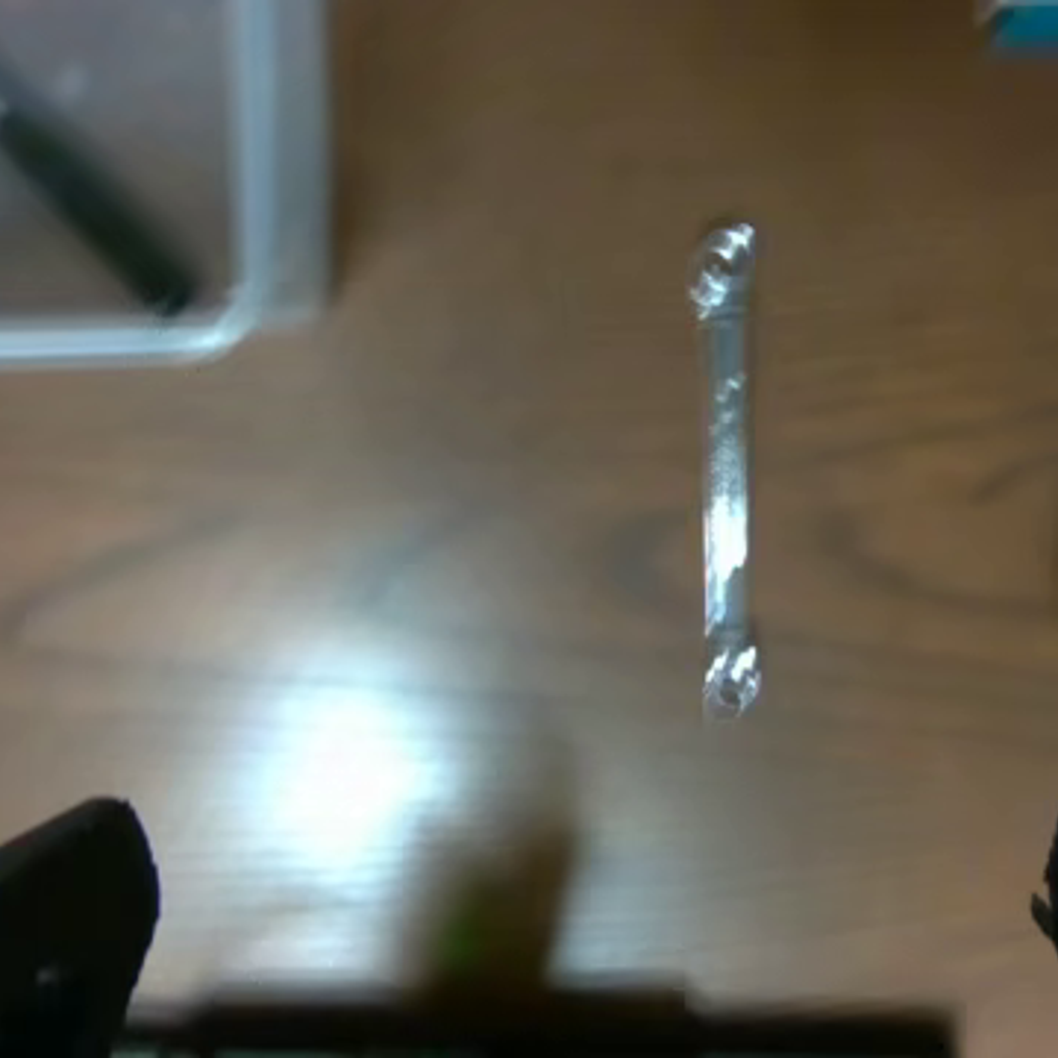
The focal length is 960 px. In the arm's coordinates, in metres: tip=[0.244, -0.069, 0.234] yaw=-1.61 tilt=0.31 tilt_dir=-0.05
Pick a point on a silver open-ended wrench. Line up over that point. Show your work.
Silver open-ended wrench: pixel (724, 260)
Going straight down, the gripper lands at: (583, 538)
Gap right in the image ≈ 0.048 m
Gap up in the image ≈ 0.096 m
Image right, in the arm's axes = (cos(yaw), sin(yaw)) = (cos(-1.61), sin(-1.61)) = (-0.039, -0.999)
Image up, in the arm's axes = (-sin(yaw), cos(yaw)) = (0.999, -0.039)
Move = gap right * image right + gap up * image up = 0.048 * (-0.039, -0.999) + 0.096 * (0.999, -0.039) = (0.094, -0.052) m
New position = tip + move = (0.244, -0.069) + (0.094, -0.052) = (0.338, -0.121) m
Length of the move = sqrt(0.094^2 + (-0.052)^2) = 0.107 m
Lined up before moving (within 0.02 m)? 0.107 >= 0.02, so no
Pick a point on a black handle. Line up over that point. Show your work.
Black handle: pixel (92, 204)
Going straight down, the gripper lands at: (583, 538)
Gap right in the image ≈ -0.169 m
Gap up in the image ≈ 0.115 m
Image right, in the arm's axes = (cos(yaw), sin(yaw)) = (cos(-1.61), sin(-1.61)) = (-0.039, -0.999)
Image up, in the arm's axes = (-sin(yaw), cos(yaw)) = (0.999, -0.039)
Move = gap right * image right + gap up * image up = -0.169 * (-0.039, -0.999) + 0.115 * (0.999, -0.039) = (0.121, 0.164) m
New position = tip + move = (0.244, -0.069) + (0.121, 0.164) = (0.365, 0.095) m
Length of the move = sqrt(0.121^2 + 0.164^2) = 0.204 m
Lined up before moving (within 0.02 m)? 0.204 >= 0.02, so no
